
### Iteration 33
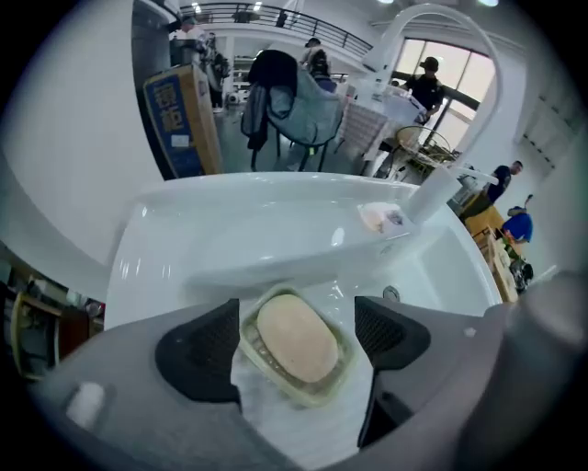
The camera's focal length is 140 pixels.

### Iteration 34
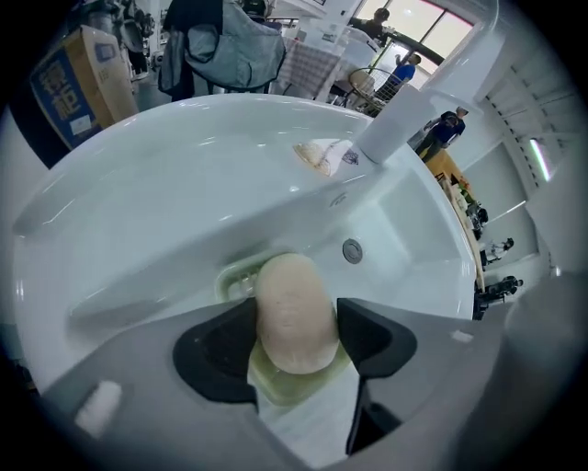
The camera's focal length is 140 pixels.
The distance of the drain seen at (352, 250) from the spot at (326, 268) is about 3.3 inches.
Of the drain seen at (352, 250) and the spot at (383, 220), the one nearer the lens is the drain seen at (352, 250).
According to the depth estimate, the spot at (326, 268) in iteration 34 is 11.2 inches from the camera.
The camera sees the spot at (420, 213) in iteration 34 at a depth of 11.8 inches.
